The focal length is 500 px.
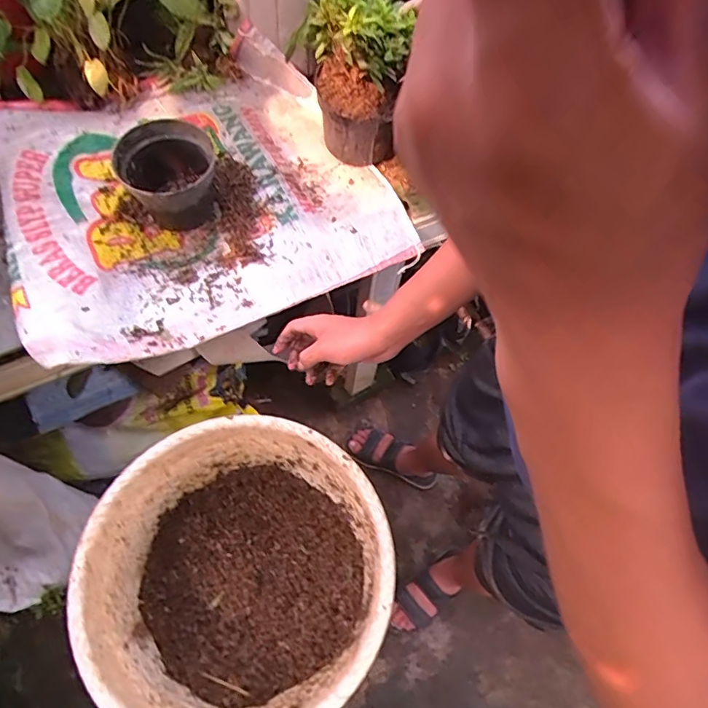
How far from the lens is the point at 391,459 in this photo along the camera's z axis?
1.43 metres

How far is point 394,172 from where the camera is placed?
0.91m

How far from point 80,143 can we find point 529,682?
1.54 meters

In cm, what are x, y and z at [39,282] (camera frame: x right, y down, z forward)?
(-43.5, -9.8, 69.7)

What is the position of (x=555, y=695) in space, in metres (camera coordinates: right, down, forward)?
(0.508, 0.863, 1.269)

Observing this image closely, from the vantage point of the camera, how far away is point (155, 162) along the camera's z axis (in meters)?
0.76

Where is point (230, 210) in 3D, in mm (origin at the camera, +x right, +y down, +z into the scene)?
(-197, -230, 802)

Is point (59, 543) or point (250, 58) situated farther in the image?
point (59, 543)

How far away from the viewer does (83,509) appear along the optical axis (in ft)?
4.09

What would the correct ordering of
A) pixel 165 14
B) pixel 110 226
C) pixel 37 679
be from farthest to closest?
pixel 37 679 → pixel 165 14 → pixel 110 226

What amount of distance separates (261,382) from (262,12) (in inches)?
34.24

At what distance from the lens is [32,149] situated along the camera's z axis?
31.48 inches

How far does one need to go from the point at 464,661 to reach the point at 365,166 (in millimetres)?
1232

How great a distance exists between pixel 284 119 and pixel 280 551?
2.533 feet

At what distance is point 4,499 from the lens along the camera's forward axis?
1.04 m

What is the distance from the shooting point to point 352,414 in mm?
1562

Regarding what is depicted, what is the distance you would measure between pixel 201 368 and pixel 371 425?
1.792 feet

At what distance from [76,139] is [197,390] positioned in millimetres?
678

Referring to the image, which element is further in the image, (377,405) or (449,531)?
(377,405)

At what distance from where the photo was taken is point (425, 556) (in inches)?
54.77

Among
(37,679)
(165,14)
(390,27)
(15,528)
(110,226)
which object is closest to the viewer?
(390,27)

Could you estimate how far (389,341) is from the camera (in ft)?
1.87
